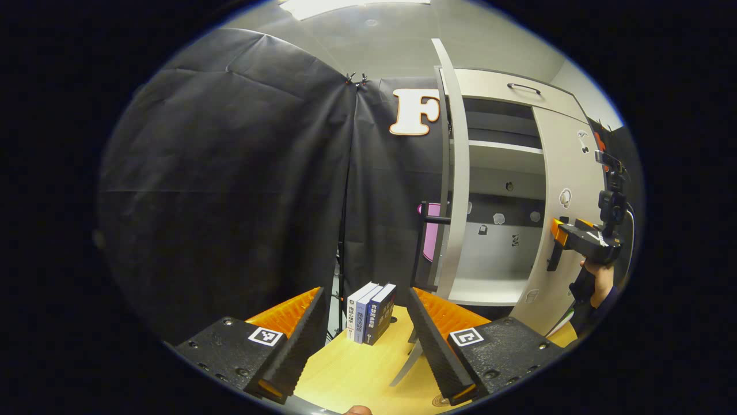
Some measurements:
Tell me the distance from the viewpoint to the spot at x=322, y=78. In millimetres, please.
The camera is 537 mm from the spot at x=322, y=78.
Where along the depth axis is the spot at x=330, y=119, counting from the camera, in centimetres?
About 63.3 cm from the camera.
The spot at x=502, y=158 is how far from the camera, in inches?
Maybe 16.5 in.
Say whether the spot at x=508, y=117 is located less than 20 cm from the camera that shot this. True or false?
false
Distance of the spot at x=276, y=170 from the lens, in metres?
0.472 m from the camera.
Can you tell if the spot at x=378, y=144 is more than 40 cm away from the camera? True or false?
true
